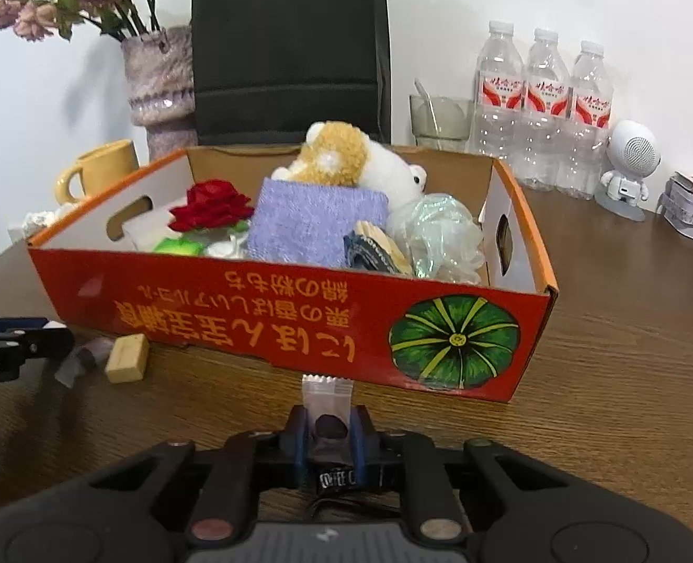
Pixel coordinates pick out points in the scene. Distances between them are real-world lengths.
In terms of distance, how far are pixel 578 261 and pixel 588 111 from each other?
241 millimetres

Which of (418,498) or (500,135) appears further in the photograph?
(500,135)

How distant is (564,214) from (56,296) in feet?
1.72

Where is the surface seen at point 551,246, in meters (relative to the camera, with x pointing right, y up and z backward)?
(0.201, 0.039, -0.344)

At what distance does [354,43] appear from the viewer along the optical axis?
15.42 inches

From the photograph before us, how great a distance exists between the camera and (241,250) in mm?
270

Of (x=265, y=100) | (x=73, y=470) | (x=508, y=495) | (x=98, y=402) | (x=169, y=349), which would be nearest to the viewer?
(x=508, y=495)

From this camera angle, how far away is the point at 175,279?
0.19 meters

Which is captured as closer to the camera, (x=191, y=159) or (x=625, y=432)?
(x=625, y=432)

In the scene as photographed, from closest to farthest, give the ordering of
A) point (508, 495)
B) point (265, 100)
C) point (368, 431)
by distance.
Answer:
1. point (508, 495)
2. point (368, 431)
3. point (265, 100)

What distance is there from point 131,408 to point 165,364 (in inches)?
1.47

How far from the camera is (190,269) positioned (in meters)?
0.18

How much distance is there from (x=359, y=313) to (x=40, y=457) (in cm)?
19.6

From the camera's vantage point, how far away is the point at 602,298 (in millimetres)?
271

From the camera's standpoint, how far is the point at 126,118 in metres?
0.65

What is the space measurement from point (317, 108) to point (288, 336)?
0.35 m

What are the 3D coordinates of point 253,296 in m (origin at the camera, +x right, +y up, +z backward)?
(-0.044, -0.007, -0.183)

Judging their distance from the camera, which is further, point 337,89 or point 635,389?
point 337,89

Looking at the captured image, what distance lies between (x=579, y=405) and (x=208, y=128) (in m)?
0.53

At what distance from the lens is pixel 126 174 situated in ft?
1.63

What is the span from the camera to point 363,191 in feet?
0.99

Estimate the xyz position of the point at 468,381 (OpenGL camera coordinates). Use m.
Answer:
(0.061, -0.048, -0.182)

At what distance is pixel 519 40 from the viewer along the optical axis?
425 mm
